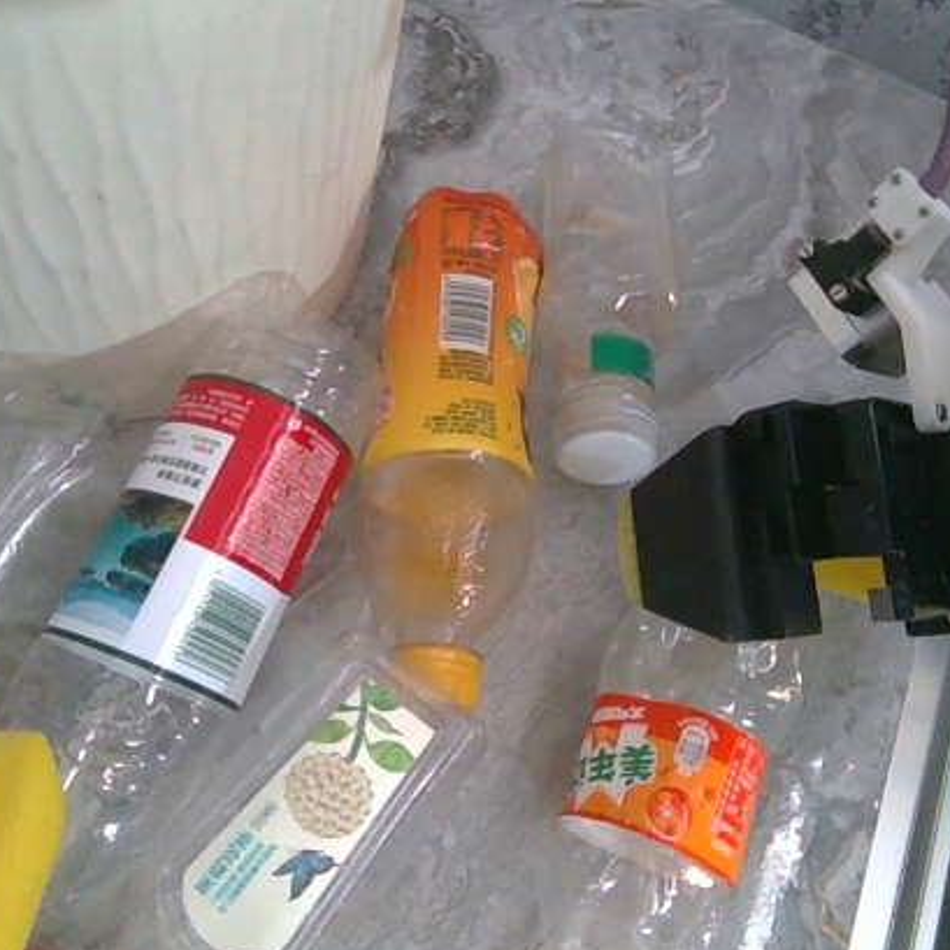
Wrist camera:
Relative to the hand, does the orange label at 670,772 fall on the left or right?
Pretty sure it's right.

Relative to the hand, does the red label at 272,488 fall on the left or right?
Pretty sure it's left.

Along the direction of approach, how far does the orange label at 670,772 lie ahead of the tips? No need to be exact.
Looks like 5 in.

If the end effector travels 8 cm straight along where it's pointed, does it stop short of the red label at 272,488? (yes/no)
yes

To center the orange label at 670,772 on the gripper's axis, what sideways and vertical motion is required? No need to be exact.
It's 2 in to the right and 5 in down in the gripper's frame.

